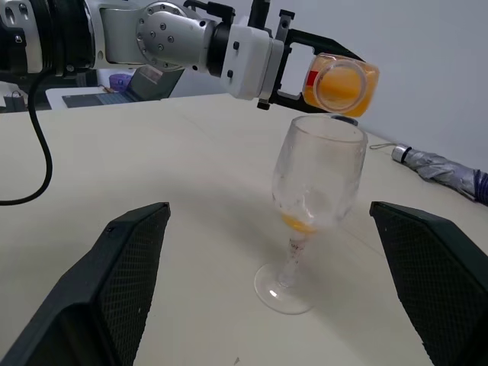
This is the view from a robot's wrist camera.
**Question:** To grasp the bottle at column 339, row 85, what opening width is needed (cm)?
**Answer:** 4.9 centimetres.

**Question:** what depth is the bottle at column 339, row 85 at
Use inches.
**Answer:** 8.5 inches.

